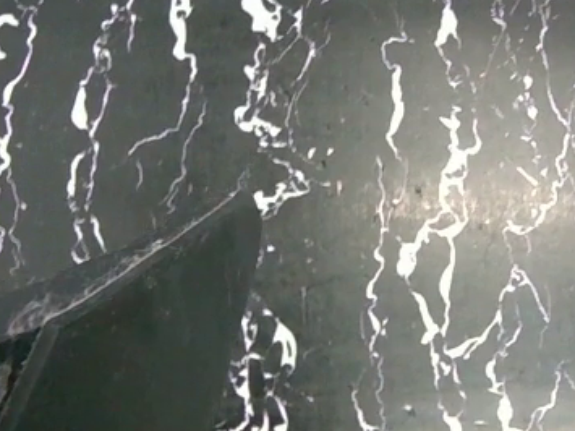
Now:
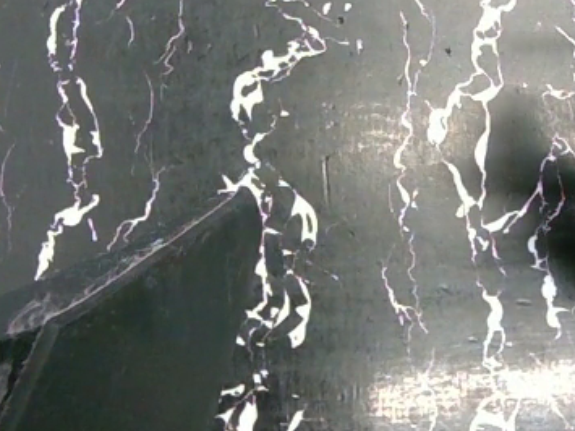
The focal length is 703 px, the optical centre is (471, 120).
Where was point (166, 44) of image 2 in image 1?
[169, 187]
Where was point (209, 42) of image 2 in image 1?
[207, 185]
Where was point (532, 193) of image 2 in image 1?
[491, 321]
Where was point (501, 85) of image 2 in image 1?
[465, 221]
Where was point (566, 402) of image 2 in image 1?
out of view
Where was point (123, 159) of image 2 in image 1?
hidden
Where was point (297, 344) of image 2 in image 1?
out of view
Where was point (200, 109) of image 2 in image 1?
hidden
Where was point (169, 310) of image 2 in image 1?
on the gripper
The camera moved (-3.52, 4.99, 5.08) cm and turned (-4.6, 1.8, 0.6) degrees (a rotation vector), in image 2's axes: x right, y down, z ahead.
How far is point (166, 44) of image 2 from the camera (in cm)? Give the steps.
Same point in image 1: (169, 187)
Lens distortion: small
Corrected for the turn = (169, 187) rotated by (4.6, -1.8, -0.6) degrees = (144, 134)
Shift in y = 134 − 44 = 90 px
Pixels from centre = 134 − 120 = 14 px
Depth = (focal length × move down − pixels from centre × move ahead) / shift = (703 × 4.99 − 14 × 5.08) / 90 = (3507.97 − 71.12) / 90 = 3436.85 / 90 = 38.2 cm
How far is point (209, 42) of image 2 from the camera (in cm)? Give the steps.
Same point in image 1: (207, 185)
Lens distortion: small
Corrected for the turn = (207, 185) rotated by (4.6, -1.8, -0.6) degrees = (183, 132)
Shift in y = 132 − 42 = 90 px
Pixels from centre = 132 − 120 = 12 px
Depth = (focal length × move down − pixels from centre × move ahead) / shift = (703 × 4.99 − 12 × 5.08) / 90 = (3507.97 − 60.96) / 90 = 3447.01 / 90 = 38.3 cm
